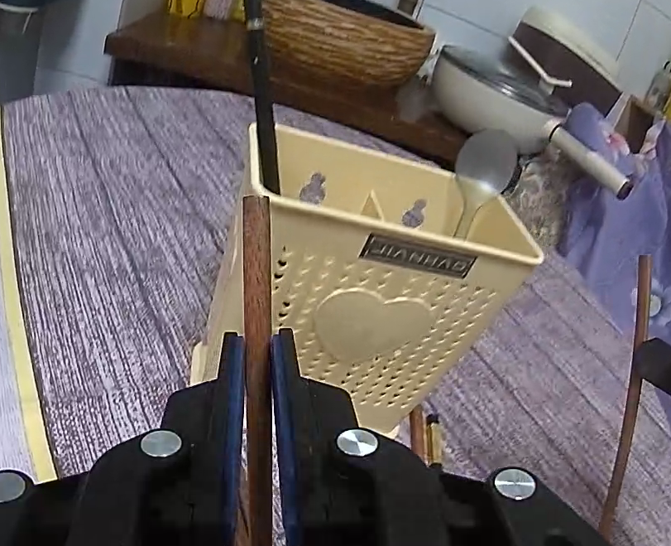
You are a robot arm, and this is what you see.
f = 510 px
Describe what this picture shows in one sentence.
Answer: A black gripper holds a brown wooden stick in front of a cream perforated utensil holder on a purplish wood-patterned surface, with a woven basket and a lidded pan in the background.
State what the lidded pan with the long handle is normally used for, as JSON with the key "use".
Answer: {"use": "cooking food"}
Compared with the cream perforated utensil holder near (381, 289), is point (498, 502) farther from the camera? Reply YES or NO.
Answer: NO
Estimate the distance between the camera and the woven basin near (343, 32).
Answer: That's 77.0 centimeters.
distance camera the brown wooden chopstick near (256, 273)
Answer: Around 11.5 centimeters.
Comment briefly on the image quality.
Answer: Well lit but slightly soft and grainy.
